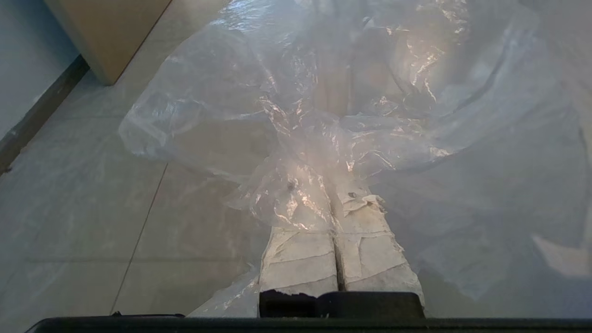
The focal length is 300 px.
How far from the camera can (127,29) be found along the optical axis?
1.459 meters

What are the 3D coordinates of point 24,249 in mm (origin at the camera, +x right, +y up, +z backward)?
(-781, -237, -845)

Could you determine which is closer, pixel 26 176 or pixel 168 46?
pixel 26 176

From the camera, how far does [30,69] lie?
3.836ft

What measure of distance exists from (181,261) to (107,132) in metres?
0.676

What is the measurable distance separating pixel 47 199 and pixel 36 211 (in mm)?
46

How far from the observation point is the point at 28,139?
113.6 cm

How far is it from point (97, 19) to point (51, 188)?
2.454ft

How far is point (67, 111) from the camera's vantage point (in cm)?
125.4

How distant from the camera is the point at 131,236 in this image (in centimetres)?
85.4

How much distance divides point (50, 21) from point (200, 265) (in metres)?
1.286

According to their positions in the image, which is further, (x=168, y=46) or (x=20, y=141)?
(x=168, y=46)

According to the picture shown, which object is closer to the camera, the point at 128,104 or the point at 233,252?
the point at 233,252

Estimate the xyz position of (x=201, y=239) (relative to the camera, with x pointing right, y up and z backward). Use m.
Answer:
(-0.267, -0.201, -0.832)

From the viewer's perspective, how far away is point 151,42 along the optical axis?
1.597 metres

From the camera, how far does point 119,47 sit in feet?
4.561

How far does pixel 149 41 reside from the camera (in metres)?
1.613
